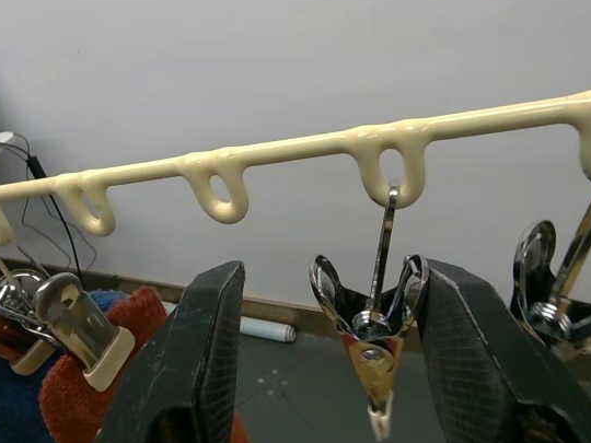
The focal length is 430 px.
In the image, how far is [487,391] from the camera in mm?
65

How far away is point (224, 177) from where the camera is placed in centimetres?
12.2

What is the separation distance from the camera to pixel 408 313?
0.10 metres

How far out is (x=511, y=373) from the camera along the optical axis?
6.2cm

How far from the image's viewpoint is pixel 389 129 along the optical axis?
0.11 meters

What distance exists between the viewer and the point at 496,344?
6.7 centimetres

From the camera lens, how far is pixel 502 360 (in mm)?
64

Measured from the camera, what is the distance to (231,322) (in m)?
0.08

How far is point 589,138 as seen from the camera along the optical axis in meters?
0.10
